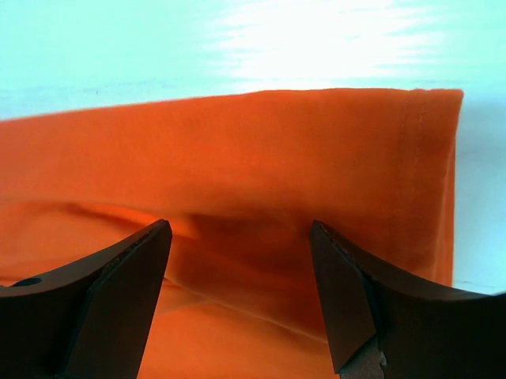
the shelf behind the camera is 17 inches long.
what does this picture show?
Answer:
it shows a pair of dark gripper fingers over a piece of orange fabric on a light, shiny surface.
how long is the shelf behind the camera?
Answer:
17 inches
How far away is the stitched hem @ <411, 158> from the hand's fingertips? Use metres. Digits only.
Answer:
0.082
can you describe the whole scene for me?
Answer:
an orange cloth with a few soft folds is lying on a pale, bluish-white surface with a bright glare near the top. two black gripper fingers reach in from the bottom corners, over the cloth.
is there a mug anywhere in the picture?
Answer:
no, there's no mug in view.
